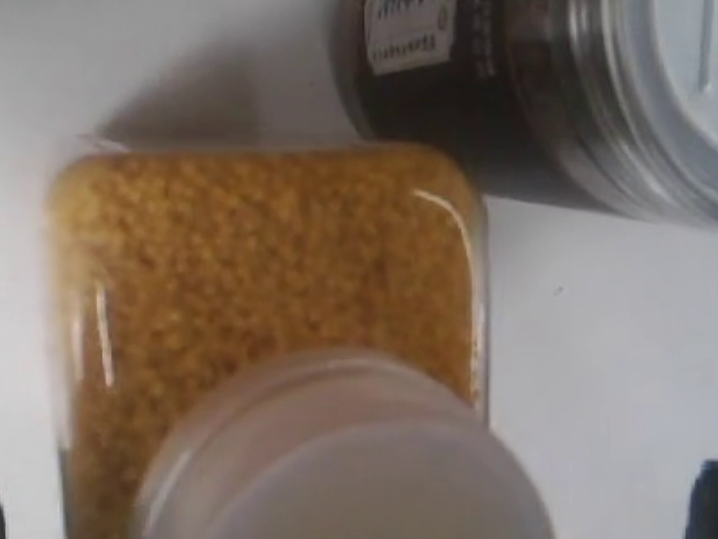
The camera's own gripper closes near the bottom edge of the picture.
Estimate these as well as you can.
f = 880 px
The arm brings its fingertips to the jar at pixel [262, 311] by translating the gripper 0.010 meters left, 0.034 meters up and 0.009 meters back.
